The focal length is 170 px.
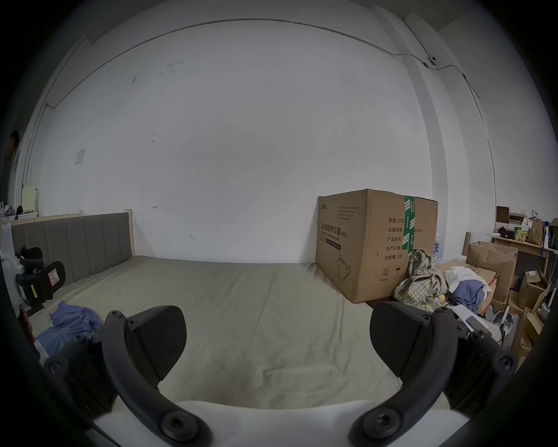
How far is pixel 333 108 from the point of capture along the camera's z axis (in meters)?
1.141

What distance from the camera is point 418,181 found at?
1.302 m

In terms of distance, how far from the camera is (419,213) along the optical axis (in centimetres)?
63.6

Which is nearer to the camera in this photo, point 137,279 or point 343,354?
point 343,354

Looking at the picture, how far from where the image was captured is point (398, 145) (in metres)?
1.233

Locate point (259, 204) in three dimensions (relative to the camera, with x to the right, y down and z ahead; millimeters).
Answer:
(-140, -132, 1167)

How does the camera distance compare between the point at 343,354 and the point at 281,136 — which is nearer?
the point at 343,354

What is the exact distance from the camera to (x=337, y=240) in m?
0.880

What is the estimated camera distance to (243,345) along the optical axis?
1.309ft

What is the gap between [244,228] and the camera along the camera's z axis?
3.843 feet

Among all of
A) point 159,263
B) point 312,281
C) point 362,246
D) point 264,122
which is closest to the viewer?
point 362,246

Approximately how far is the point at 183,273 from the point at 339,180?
1.265 meters

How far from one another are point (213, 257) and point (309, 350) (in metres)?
0.977

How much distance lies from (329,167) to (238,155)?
679 mm

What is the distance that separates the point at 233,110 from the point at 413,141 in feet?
5.911

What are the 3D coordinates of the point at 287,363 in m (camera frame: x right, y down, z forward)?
(0.023, 0.372, 0.340)

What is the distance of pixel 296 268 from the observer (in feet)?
3.660

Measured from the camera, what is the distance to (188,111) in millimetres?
1028

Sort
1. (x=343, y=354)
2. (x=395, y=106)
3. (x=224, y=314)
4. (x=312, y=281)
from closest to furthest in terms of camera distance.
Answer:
(x=343, y=354), (x=224, y=314), (x=312, y=281), (x=395, y=106)

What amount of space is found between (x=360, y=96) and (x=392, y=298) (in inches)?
65.28

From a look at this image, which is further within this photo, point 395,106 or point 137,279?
point 395,106

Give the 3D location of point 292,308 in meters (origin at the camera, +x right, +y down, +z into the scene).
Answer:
(0.053, 0.345, 0.620)

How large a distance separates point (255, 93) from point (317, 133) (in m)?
0.607
